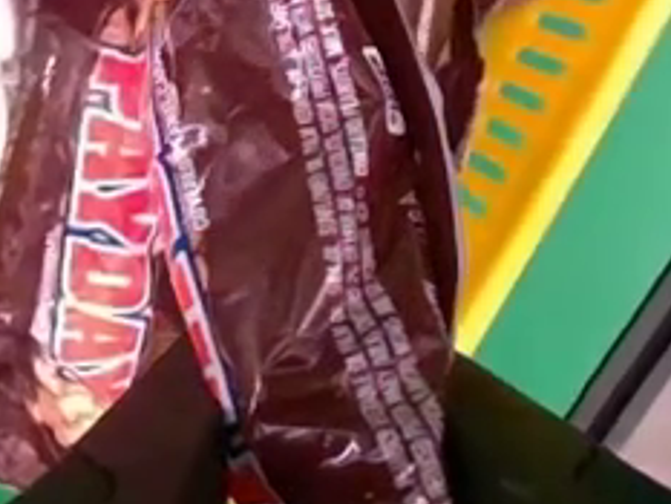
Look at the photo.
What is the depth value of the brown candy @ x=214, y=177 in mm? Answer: 87 millimetres.
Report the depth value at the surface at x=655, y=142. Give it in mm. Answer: 242 millimetres.
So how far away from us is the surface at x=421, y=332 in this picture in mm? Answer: 87 millimetres.
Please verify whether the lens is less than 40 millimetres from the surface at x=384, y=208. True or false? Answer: False.
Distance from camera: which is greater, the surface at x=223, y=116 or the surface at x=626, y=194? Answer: The surface at x=626, y=194.
